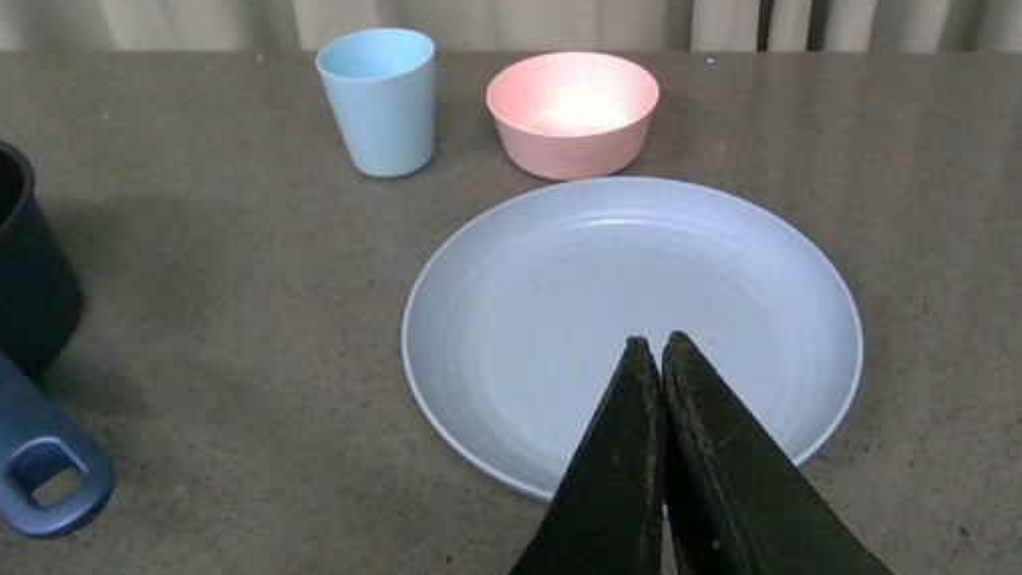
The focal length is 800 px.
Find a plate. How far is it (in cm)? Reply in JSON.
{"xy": [522, 312], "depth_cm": 42.5}
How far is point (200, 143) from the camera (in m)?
0.589
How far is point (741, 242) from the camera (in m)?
0.457
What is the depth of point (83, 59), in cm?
70.9
